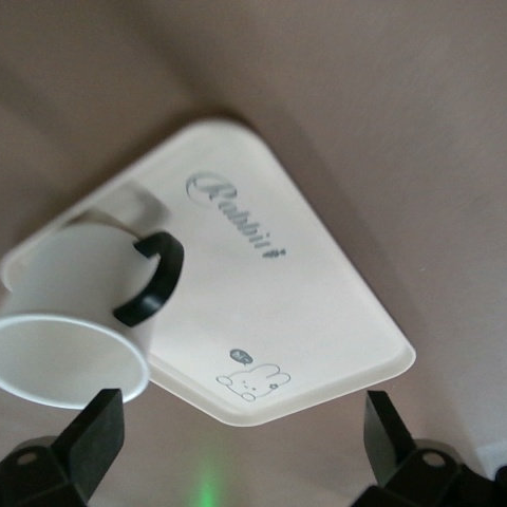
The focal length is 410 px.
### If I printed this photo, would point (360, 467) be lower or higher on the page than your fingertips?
lower

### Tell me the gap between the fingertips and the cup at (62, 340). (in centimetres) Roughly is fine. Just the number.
17

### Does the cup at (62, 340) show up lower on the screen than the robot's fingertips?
no

